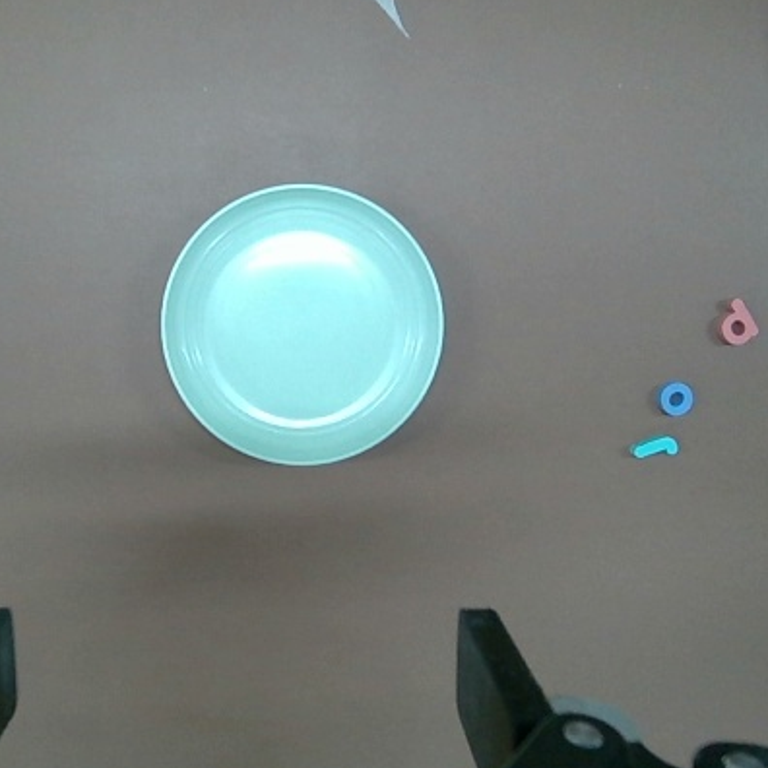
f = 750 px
<question>Along the direction of approach, how far does the pale mint-green plate at (303, 307) lie ahead of the tips?</question>
<answer>38.8cm</answer>
<question>State the lateral offset of the pale mint-green plate at (303, 307) with respect to the gripper tips.</question>
<answer>right: 2.3cm</answer>
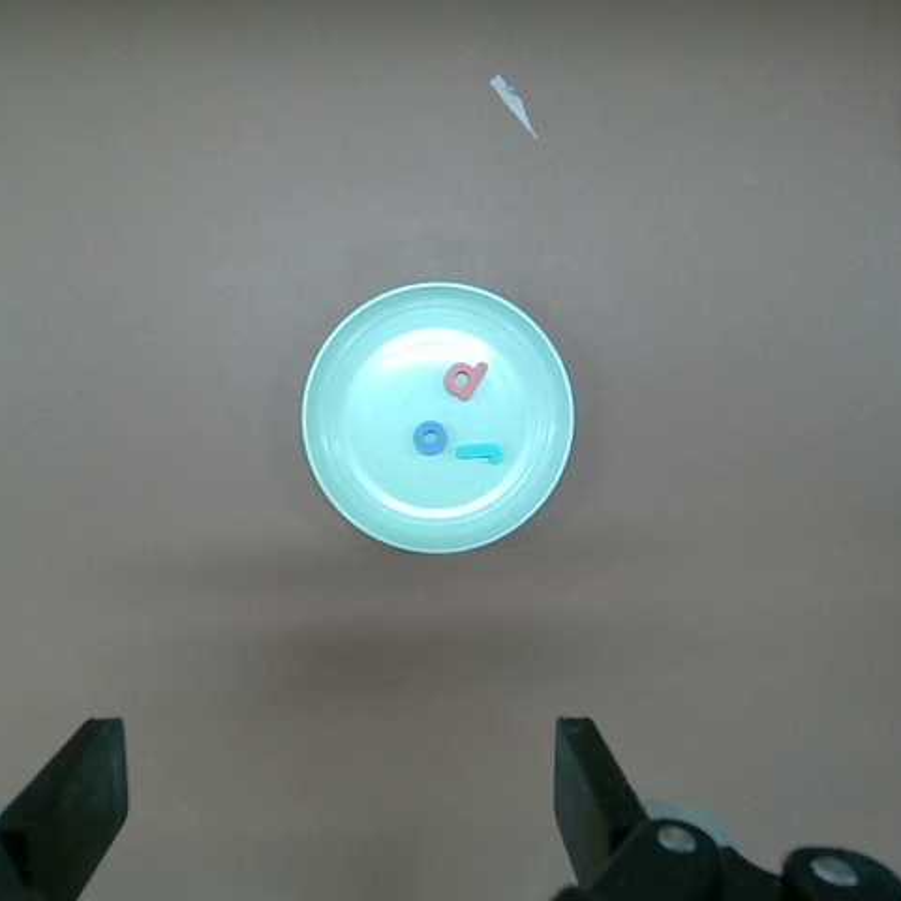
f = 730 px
<question>Along the direction of approach, how far does the pale mint-green plate at (434, 470) lie ahead of the tips?</question>
<answer>39.3cm</answer>
<question>State the lateral offset of the pale mint-green plate at (434, 470) with respect to the gripper tips.</question>
<answer>right: 4.4cm</answer>
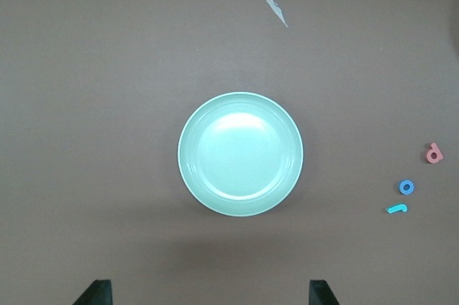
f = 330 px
<question>Along the direction of approach, how far does the pale mint-green plate at (240, 144) lie ahead of the tips?</question>
<answer>38.8cm</answer>
<question>State the lateral offset of the pale mint-green plate at (240, 144) with respect to the gripper tips.</question>
<answer>right: 2.3cm</answer>
